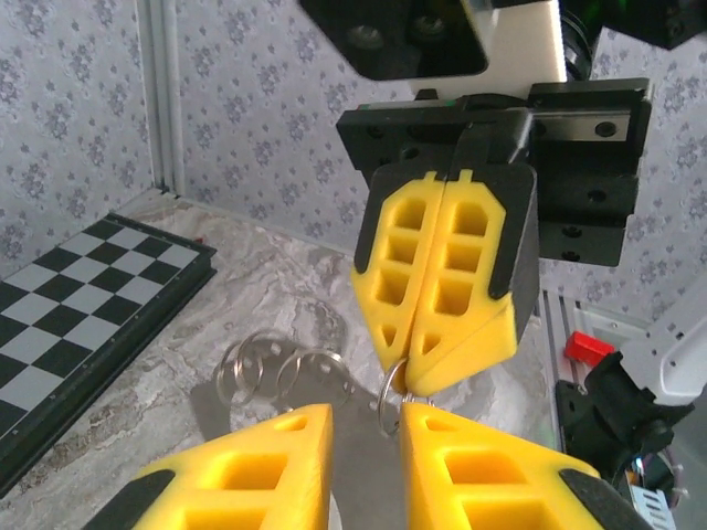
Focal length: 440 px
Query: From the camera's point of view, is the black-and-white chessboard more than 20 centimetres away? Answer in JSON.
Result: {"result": true}
